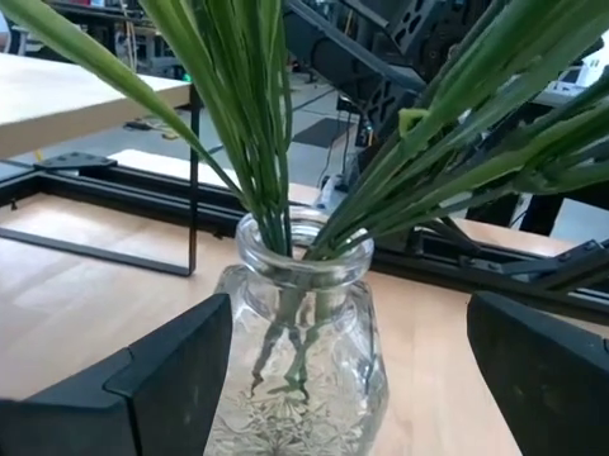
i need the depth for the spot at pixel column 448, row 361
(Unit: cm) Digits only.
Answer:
26.3
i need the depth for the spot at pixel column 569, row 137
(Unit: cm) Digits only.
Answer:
7.3
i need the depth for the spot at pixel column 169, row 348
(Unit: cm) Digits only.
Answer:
7.4
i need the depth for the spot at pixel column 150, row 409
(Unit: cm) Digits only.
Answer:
6.4
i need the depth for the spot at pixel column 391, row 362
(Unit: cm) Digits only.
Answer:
25.5
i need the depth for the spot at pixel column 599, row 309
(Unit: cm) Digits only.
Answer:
31.1
